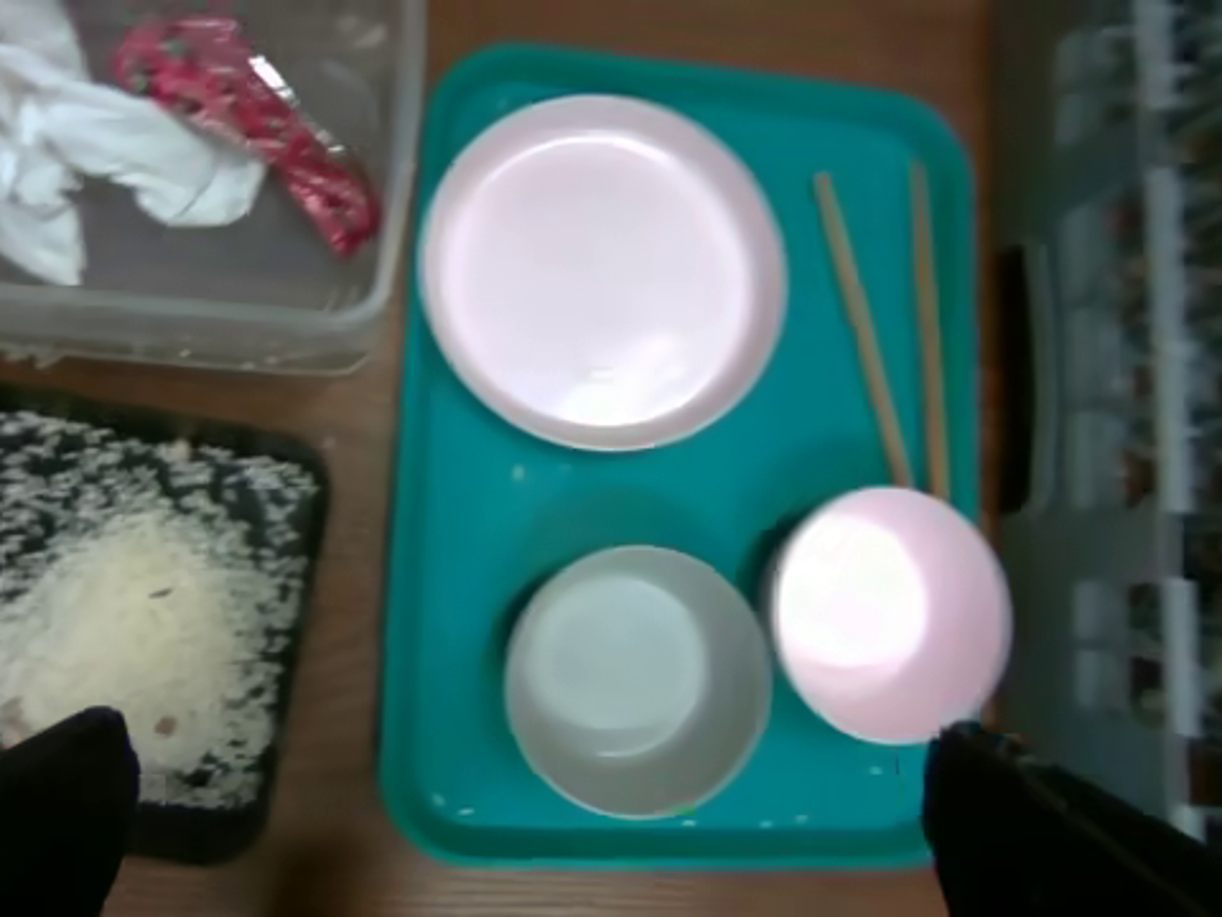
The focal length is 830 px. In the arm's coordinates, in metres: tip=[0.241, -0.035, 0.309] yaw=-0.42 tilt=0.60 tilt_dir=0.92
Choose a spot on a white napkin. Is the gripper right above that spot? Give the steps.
White napkin: pixel (14, 126)
Spot straight below the gripper: (429, 607)
Gap right in the picture ≈ -0.189 m
Gap up in the picture ≈ 0.209 m
Picture right, in the arm's axes = (cos(yaw), sin(yaw)) = (cos(-0.42), sin(-0.42)) = (0.913, -0.408)
Picture up, in the arm's axes = (-sin(yaw), cos(yaw)) = (0.408, 0.913)
Move = gap right * picture right + gap up * picture up = -0.189 * (0.913, -0.408) + 0.209 * (0.408, 0.913) = (-0.087, 0.268) m
Target = tip + move = (0.241, -0.035) + (-0.087, 0.268) = (0.154, 0.233) m
Distance to move = sqrt((-0.087)^2 + 0.268^2) = 0.282 m
Lined up (within 0.02 m)? 0.282 >= 0.02, so no
